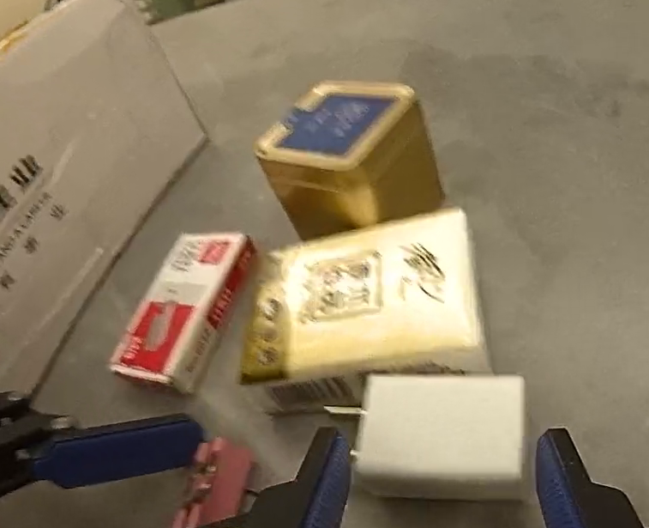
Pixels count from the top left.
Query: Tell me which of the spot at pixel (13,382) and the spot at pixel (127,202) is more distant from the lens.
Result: That's the spot at pixel (127,202).
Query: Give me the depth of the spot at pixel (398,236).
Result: About 165 mm.
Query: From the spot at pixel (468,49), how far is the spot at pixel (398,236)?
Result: approx 180 mm
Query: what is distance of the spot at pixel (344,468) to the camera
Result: Close to 108 mm.
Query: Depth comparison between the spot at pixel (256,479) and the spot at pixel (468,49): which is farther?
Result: The spot at pixel (468,49) is the more distant one.
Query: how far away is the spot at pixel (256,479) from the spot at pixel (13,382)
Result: The distance is about 143 mm.
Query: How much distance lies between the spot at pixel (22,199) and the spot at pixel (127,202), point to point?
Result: The distance is about 65 mm.
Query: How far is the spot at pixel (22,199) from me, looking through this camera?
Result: Roughly 216 mm.
